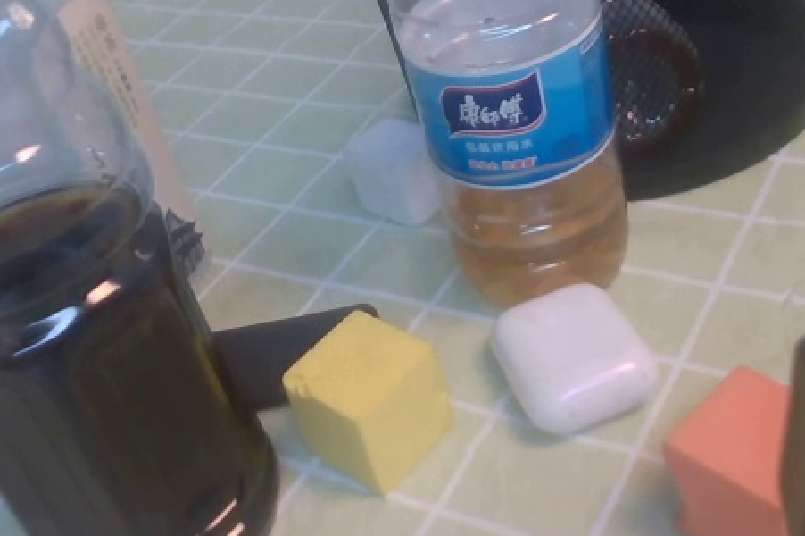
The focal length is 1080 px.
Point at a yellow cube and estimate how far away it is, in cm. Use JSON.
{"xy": [366, 393], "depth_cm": 36.8}
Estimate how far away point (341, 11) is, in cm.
73.1
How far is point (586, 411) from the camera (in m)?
0.38
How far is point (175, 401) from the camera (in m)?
0.33
